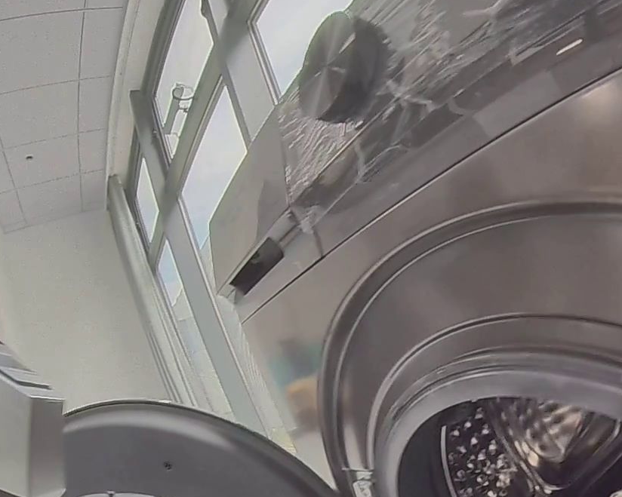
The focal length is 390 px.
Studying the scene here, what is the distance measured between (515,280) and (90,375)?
406.2 centimetres

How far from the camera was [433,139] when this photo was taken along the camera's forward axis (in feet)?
0.56

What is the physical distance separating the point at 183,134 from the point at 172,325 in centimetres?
188.3

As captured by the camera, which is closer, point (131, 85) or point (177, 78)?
point (177, 78)

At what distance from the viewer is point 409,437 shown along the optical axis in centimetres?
23.4

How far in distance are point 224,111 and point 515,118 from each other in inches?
77.24

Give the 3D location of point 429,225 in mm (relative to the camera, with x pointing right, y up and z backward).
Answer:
(56, 12, -186)

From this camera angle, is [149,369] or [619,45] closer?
[619,45]

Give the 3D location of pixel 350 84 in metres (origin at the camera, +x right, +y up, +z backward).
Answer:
(0.017, 0.084, -0.202)

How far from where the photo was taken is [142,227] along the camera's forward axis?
3833 millimetres

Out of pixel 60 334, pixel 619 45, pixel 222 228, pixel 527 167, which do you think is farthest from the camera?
pixel 60 334

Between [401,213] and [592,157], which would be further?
[401,213]

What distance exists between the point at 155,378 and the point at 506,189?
4087 millimetres

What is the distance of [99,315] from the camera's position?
368.0 centimetres

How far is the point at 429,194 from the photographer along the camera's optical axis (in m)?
0.18

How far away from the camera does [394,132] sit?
0.609 feet

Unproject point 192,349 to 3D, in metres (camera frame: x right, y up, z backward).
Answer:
(-1.059, -0.836, -3.417)

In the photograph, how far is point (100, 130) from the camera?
314.4cm

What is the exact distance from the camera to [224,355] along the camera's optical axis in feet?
8.32

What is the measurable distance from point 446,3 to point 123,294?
4195 mm

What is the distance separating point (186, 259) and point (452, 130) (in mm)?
2681

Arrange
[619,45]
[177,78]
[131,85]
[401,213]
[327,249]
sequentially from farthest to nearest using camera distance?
[131,85]
[177,78]
[327,249]
[401,213]
[619,45]

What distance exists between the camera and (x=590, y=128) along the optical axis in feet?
0.38
